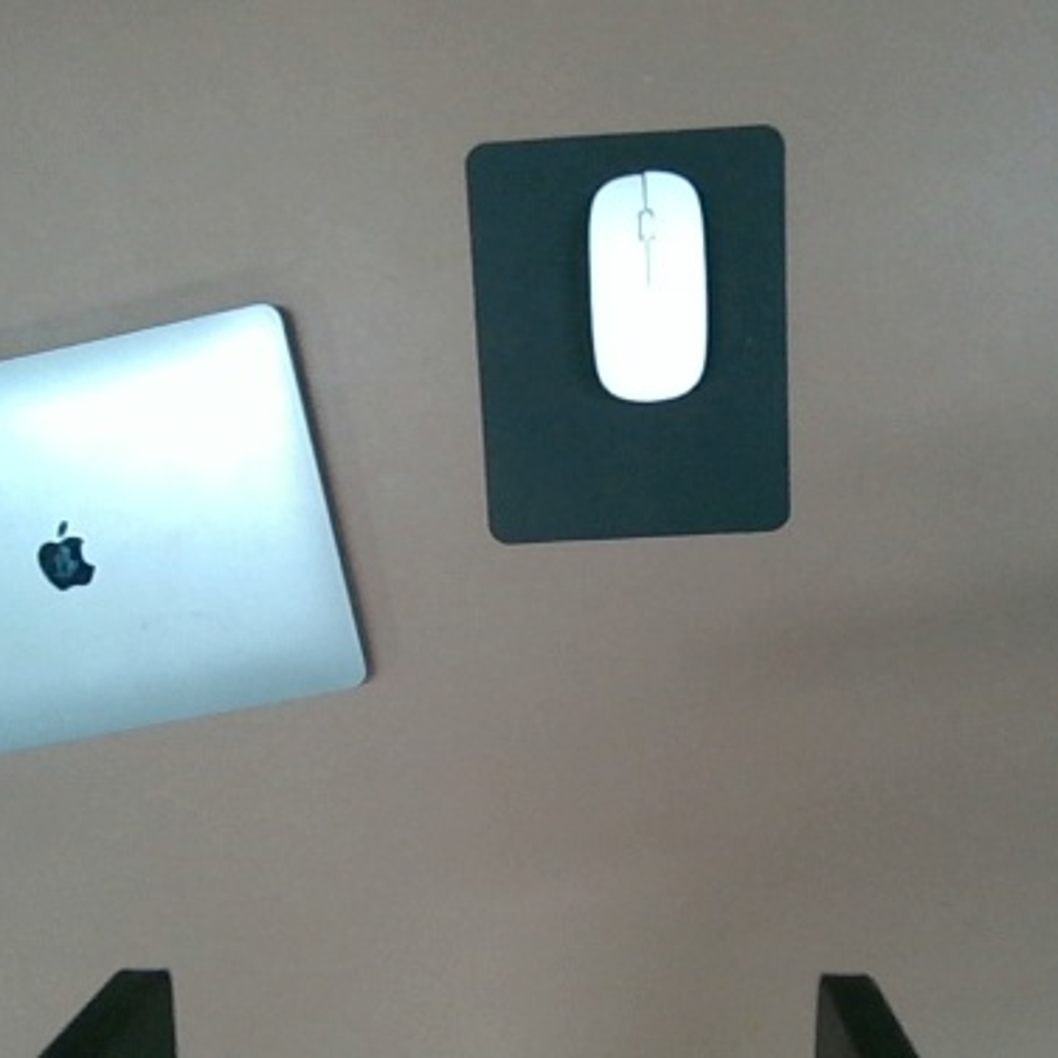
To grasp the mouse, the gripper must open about 6.0 cm.
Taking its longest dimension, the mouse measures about 11.3 cm.
